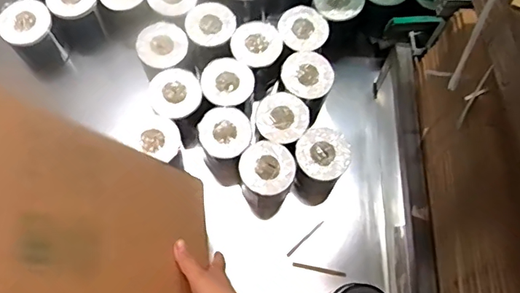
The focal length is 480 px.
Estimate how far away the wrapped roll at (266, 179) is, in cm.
85.3
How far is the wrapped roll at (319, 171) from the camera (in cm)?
86.4
